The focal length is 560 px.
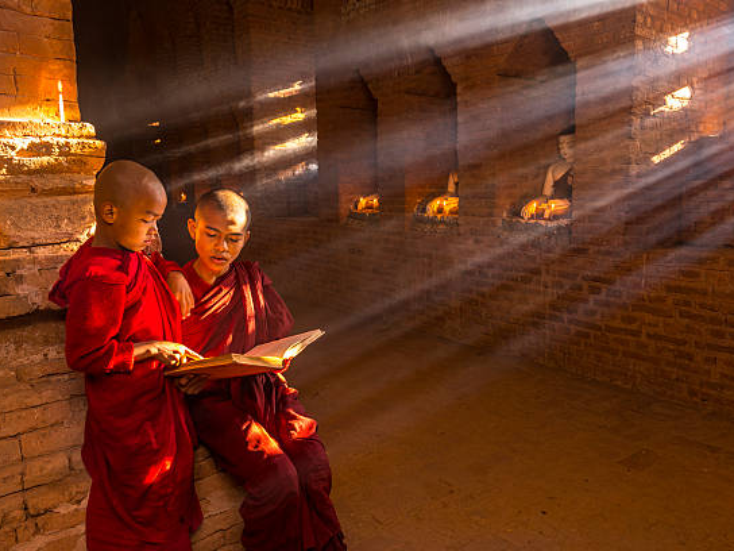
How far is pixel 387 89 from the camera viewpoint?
745 centimetres

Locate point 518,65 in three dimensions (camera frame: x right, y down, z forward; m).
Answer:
(1.71, -2.37, 6.27)

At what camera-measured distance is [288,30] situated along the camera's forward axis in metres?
10.7

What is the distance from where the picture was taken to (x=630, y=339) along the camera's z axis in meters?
5.11

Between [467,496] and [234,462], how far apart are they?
1.70 meters

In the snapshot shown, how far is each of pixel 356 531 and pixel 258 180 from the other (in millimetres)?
8352

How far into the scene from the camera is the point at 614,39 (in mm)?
4979

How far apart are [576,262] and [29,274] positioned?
4.71 meters

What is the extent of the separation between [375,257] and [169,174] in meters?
8.28

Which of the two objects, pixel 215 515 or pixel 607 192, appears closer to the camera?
pixel 215 515

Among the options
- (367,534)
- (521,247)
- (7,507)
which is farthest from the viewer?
(521,247)

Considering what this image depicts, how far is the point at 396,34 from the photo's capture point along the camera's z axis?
23.6 ft

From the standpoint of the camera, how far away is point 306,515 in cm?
247

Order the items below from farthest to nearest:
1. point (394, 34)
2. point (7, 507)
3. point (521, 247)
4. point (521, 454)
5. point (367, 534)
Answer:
point (394, 34)
point (521, 247)
point (521, 454)
point (367, 534)
point (7, 507)

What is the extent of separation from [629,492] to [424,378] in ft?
7.97

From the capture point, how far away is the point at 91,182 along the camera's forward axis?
261cm

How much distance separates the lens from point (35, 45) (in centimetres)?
250

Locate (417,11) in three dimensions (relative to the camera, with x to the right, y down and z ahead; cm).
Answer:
(63, -326, 690)

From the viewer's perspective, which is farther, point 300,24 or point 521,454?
point 300,24

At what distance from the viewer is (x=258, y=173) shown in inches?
417

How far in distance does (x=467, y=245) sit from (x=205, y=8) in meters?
8.32

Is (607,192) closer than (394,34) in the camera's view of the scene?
Yes

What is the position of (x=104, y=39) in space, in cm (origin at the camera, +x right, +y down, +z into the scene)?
(-831, -746, 1781)
